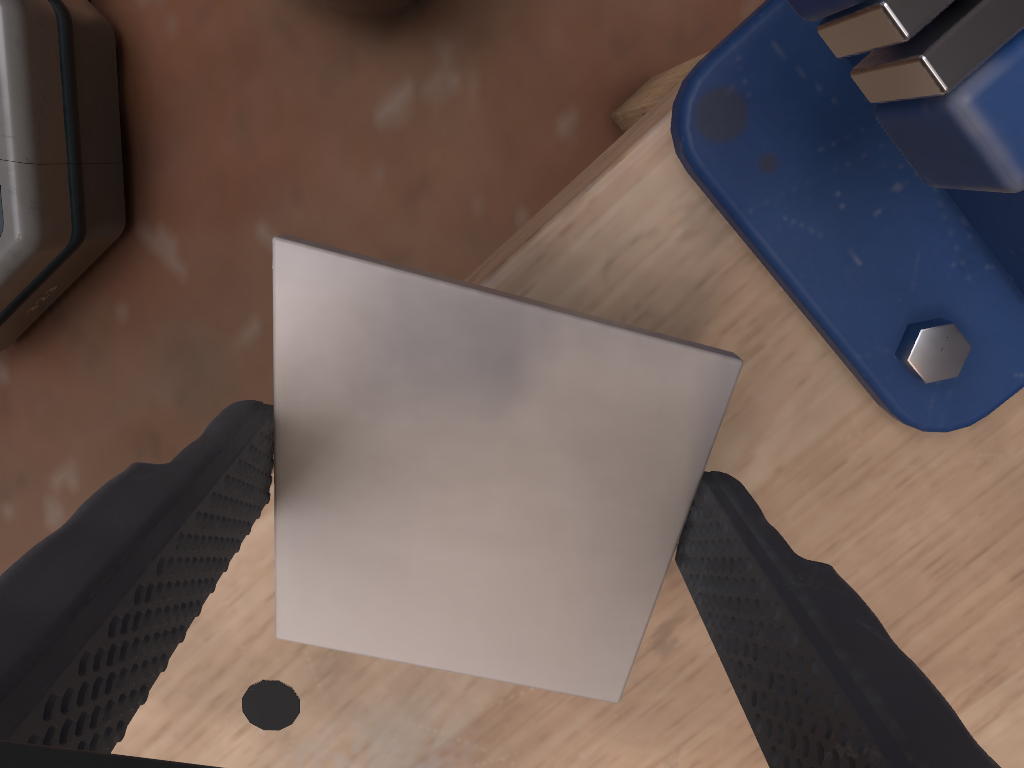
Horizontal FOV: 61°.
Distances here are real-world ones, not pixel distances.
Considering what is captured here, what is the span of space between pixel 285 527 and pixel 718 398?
0.10 m

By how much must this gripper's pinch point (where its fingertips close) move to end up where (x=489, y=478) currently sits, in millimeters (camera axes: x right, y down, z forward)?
(2, -2, -8)

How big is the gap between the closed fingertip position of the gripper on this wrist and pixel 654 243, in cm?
9.0

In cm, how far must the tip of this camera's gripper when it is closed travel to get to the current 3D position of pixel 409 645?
4.3

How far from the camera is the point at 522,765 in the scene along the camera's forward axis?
11.45 inches

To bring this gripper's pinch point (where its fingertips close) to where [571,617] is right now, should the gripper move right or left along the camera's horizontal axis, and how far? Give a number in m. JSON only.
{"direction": "right", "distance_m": 0.021}

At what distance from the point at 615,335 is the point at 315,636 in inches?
3.95

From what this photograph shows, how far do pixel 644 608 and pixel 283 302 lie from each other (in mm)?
109

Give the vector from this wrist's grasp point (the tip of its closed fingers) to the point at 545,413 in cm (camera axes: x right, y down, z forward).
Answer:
(1.4, -1.7, -1.2)

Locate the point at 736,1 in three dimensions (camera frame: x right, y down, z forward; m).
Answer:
(0.271, -0.461, 1.055)

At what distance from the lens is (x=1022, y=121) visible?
12.1 cm

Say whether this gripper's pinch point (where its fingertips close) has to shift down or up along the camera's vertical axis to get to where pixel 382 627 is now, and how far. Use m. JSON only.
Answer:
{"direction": "down", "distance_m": 0.034}

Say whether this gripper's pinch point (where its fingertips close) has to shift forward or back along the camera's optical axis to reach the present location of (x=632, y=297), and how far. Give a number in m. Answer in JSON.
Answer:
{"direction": "forward", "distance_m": 0.045}

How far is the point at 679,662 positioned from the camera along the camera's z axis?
11.14 inches

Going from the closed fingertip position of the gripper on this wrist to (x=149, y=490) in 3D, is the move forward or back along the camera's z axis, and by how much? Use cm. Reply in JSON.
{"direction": "back", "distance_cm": 6.3}

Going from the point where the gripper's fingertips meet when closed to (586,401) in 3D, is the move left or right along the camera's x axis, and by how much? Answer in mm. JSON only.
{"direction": "right", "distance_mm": 23}

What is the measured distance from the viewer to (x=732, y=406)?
26.1 cm

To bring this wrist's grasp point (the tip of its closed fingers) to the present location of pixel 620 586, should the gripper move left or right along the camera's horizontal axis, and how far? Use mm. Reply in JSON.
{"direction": "right", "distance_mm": 33}

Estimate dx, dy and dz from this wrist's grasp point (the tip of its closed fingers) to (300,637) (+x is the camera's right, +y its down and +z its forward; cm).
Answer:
(-4.3, 3.6, 0.1)

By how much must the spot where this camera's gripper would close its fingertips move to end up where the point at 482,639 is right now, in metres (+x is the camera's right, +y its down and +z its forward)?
(0.000, 0.037, 0.002)
